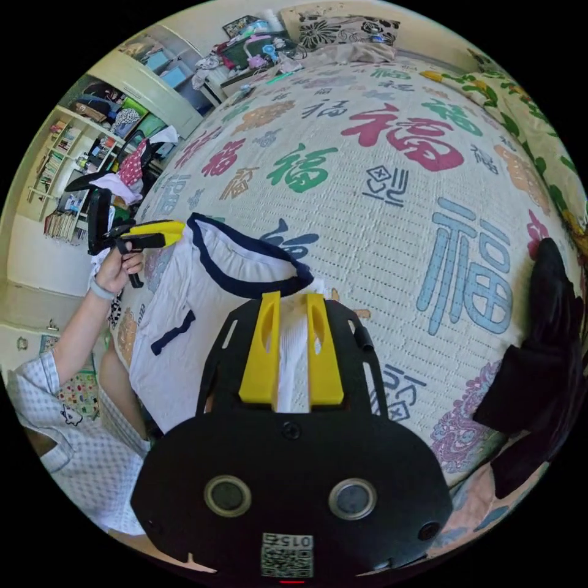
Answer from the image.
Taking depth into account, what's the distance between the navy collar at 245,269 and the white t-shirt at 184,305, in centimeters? Straight line: 14.1 centimeters.
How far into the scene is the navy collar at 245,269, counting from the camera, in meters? The camera is 0.219 meters from the navy collar at 245,269.
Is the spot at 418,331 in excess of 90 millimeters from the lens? yes
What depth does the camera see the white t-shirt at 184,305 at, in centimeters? 26.3 centimeters, roughly.
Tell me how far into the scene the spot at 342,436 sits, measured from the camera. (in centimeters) The camera is 4.2 centimeters from the spot at 342,436.
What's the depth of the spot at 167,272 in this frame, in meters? 0.304 meters from the camera.
